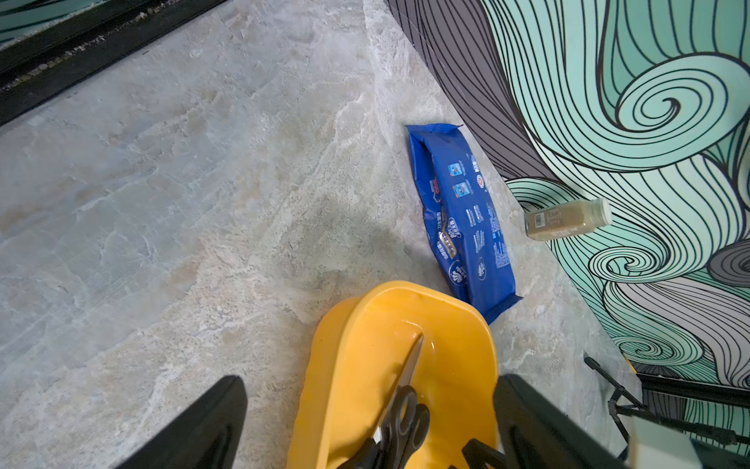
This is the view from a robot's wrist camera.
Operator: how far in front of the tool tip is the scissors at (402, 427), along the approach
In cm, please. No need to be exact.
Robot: roughly 7 centimetres
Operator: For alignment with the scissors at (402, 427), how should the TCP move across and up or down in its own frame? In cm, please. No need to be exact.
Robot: right by 3 centimetres, down by 14 centimetres
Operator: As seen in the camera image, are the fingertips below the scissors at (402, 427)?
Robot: no
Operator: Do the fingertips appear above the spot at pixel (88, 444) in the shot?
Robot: yes
